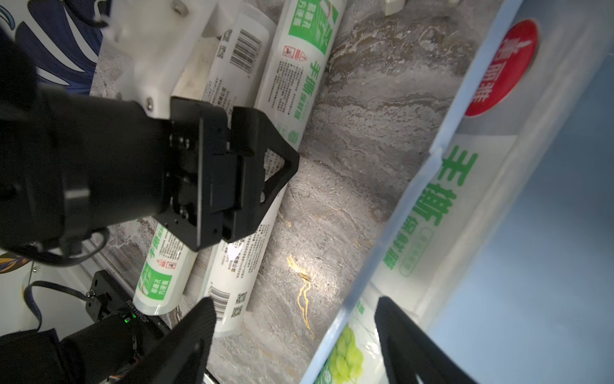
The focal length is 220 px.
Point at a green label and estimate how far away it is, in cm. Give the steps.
Pixel: (314, 20)
Endpoints: (293, 16), (332, 29)
Size in the image = sqrt((332 - 293)**2 + (29 - 16)**2) = 41 px
Actual size ~ 3.4 cm
Depth = focal length * actual size / size in the image = 220 * 3.4 / 41 = 18.2 cm
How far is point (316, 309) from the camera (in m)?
0.201
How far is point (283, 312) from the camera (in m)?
0.214
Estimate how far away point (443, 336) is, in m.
0.165
